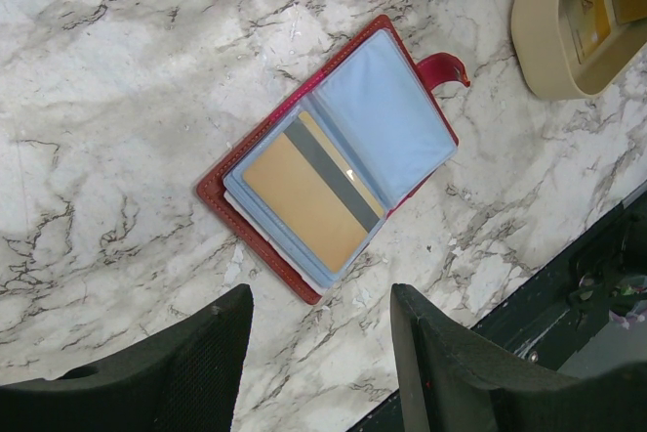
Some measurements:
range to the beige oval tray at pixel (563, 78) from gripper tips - 0.277 m.
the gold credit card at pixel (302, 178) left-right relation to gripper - Left.
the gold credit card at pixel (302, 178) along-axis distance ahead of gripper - 0.101 m.
